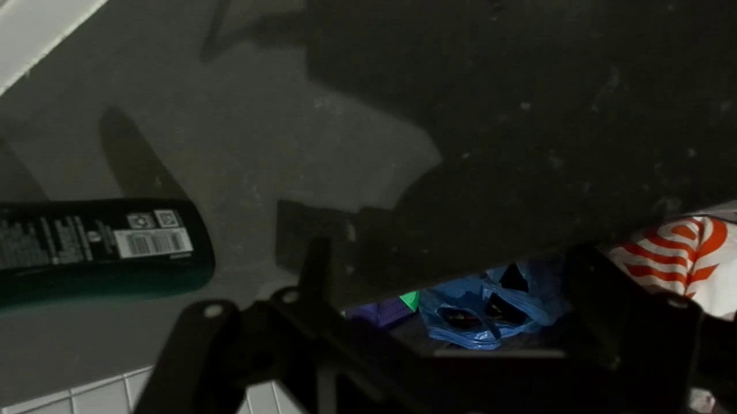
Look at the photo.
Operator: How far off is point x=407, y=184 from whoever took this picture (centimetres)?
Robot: Close to 16.9 cm.
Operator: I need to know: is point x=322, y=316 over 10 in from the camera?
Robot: no
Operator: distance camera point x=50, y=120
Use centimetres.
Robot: 28.2 cm, roughly.
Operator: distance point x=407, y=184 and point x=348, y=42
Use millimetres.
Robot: About 69 mm, straight-line.
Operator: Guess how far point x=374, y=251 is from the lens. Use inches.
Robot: Roughly 6.8 in from the viewpoint.
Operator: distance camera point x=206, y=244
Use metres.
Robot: It's roughly 0.202 m from the lens.
